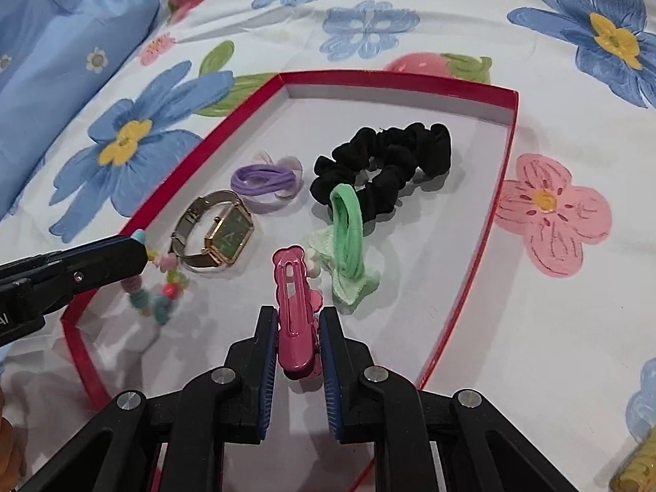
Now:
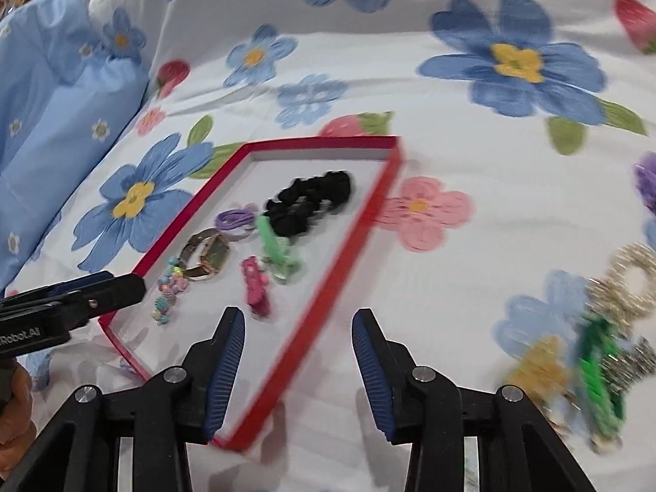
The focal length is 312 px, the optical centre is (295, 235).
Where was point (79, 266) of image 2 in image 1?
[51, 229]
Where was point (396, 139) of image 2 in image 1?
[513, 94]
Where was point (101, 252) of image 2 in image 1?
[80, 210]
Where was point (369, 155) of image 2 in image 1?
[468, 110]
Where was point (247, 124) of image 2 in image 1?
[280, 51]
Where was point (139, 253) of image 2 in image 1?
[123, 217]
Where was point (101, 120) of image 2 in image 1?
[98, 49]
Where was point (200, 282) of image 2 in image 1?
[205, 275]
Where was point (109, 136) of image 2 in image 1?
[106, 68]
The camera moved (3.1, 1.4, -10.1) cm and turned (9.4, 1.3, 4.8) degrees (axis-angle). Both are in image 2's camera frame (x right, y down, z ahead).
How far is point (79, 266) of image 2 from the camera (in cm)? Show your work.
Match in image 1: (51, 229)
Lens distortion: too large to triangulate
Depth by eye ≈ 35.3 cm
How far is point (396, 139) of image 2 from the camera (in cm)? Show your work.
Match in image 1: (513, 94)
Lens distortion: too large to triangulate
Depth by eye ≈ 25.6 cm
